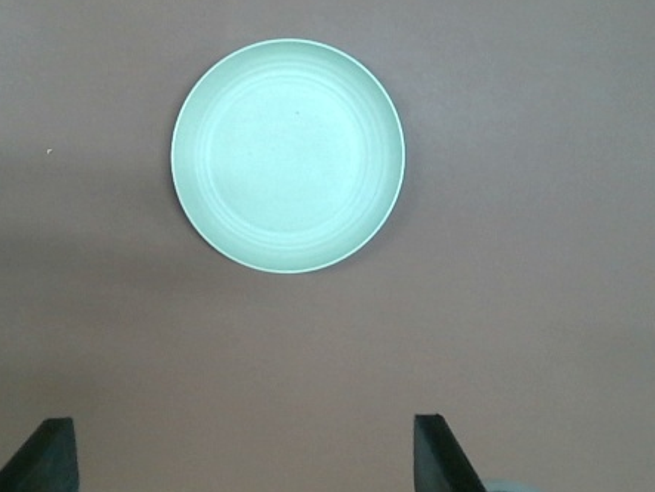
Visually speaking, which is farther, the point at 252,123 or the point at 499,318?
the point at 499,318

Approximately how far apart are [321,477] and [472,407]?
18.2 cm

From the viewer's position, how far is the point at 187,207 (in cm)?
54.8

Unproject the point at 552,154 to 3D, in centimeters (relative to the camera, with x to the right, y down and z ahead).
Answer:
(22.7, -9.3, 59.3)

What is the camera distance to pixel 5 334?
57.6cm

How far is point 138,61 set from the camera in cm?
53.6

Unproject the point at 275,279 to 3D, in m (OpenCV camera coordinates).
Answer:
(-0.054, 0.035, 0.592)

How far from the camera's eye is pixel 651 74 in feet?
1.924

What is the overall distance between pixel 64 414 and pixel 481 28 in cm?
58.5

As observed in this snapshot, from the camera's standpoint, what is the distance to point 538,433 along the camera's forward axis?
2.144 feet

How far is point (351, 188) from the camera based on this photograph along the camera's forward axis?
1.887 feet

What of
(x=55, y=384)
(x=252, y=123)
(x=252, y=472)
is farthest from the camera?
(x=252, y=472)

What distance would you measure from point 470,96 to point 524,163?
0.088 meters

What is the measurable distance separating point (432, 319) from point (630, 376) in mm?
229

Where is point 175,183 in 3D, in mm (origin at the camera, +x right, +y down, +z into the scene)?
(-147, -60, 539)

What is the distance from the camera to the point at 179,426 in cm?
61.3

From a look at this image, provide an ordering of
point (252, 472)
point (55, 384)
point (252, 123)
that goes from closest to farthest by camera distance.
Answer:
point (252, 123)
point (55, 384)
point (252, 472)

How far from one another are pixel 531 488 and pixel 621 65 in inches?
18.18

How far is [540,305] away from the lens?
624 millimetres

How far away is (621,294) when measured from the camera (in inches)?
24.82

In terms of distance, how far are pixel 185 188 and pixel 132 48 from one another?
0.146 meters

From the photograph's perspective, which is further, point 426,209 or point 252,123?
point 426,209
